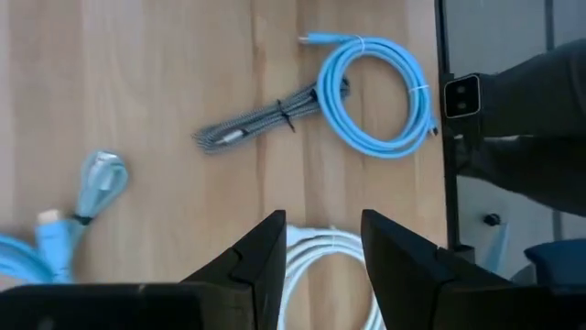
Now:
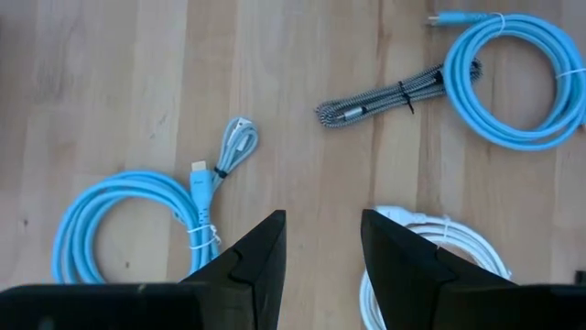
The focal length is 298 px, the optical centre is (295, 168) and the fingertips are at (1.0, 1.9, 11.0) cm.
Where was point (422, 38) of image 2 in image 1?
[295, 57]
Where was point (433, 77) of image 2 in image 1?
[309, 95]
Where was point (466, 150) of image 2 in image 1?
[344, 162]
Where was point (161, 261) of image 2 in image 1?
out of view
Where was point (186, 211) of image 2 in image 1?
[34, 275]
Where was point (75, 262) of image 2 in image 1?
out of view
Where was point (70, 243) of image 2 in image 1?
out of view
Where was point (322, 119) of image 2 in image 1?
[201, 146]
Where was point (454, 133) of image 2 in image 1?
[333, 147]
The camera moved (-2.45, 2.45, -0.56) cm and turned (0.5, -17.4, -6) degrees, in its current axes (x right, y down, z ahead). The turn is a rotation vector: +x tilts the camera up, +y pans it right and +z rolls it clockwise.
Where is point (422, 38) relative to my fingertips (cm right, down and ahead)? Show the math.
Match in image 1: (295, 57)
Lens distortion: small
With the camera's turn undone = (295, 57) rotated by (-0.5, 17.4, 6) degrees = (400, 60)
Disparity in x = 400 - 422 = -22 px
Pixels from centre = 400 - 295 = 105 px
Depth = (focal length × move right - pixels from centre × move ahead) / disparity = (298 × (-2.45) - 105 × (-0.56)) / (-22) = (-730.1 - (-58.8)) / (-22) = -671.3 / (-22) = 30.5 cm
Right of the camera ≈ 13.2 cm
Down from the camera ≈ -13.4 cm
From the fingertips = (right, down, depth) - fingertips = (13.2, -13.4, 30.5) - (1.0, 1.9, 11.0) = (12.2, -15.3, 19.5) cm
If I closed now, would that point be between the fingertips? no
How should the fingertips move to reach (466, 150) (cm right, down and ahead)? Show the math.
Match in image 1: (344, 162)
Lens distortion: small
With the camera's turn undone = (344, 162) rotated by (-0.5, 17.4, 6) degrees = (445, 175)
Disparity in y = 175 - 150 = 25 px
Pixels from centre = 175 - 168 = 7 px
Depth = (focal length × move down - pixels from centre × move ahead) / disparity = (298 × 2.45 - 7 × (-0.56)) / 25 = (730.1 - (-3.92)) / 25 = 734.02 / 25 = 29.4 cm
Right of the camera ≈ 17.1 cm
Down from the camera ≈ -1.7 cm
From the fingertips = (right, down, depth) - fingertips = (17.1, -1.7, 29.4) - (1.0, 1.9, 11.0) = (16.1, -3.6, 18.4) cm
If I closed now, would that point be between the fingertips? no
